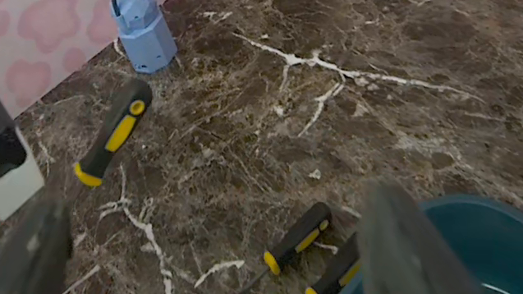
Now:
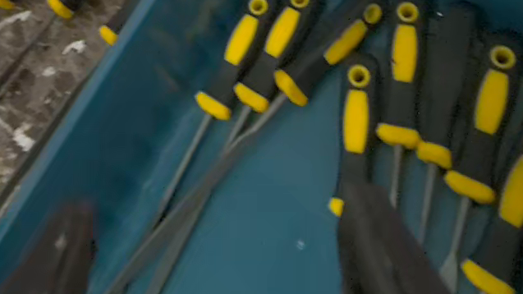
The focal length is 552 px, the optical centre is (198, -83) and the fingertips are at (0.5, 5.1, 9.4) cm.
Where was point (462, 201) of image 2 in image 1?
out of view
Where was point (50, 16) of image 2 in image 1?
[262, 270]
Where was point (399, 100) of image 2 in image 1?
out of view
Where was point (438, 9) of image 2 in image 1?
out of view
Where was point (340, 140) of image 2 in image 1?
out of view
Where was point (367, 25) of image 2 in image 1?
out of view
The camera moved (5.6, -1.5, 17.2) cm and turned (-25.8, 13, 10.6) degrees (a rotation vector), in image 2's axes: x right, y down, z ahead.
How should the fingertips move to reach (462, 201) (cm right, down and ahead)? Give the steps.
Same point in image 1: out of view, so can't triangulate
Depth by eye: about 20.6 cm
Right of the camera: about 9.9 cm
Down from the camera: about 9.9 cm
From the fingertips = (right, down, depth) - fingertips = (9.9, 9.9, 20.6) - (0.5, 5.1, 9.4) = (9.4, 4.8, 11.2) cm
Between the fingers? no
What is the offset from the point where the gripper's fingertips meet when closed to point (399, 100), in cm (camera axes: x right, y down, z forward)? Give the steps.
Same point in image 1: out of view, so can't triangulate
Depth by eye: about 22.5 cm
Right of the camera: about 8.2 cm
Down from the camera: about 7.0 cm
From the fingertips = (right, down, depth) - fingertips = (8.2, 7.0, 22.5) - (0.5, 5.1, 9.4) = (7.7, 1.9, 13.1) cm
Between the fingers? no
